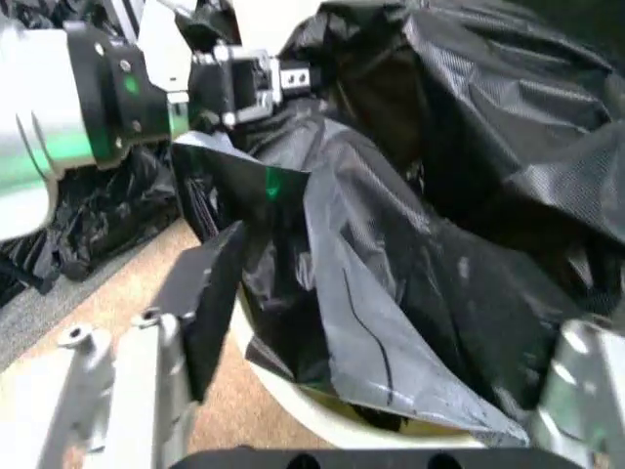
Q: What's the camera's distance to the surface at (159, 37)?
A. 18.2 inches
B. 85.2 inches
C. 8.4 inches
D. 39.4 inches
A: C.
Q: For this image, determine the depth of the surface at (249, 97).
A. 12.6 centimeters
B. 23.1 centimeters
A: B.
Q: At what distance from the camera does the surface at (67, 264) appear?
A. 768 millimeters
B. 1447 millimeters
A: A.
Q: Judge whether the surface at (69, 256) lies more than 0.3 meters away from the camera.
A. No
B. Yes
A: B.
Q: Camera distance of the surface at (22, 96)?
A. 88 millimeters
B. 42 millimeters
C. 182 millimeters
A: C.
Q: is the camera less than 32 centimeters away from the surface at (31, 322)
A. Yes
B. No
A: B.
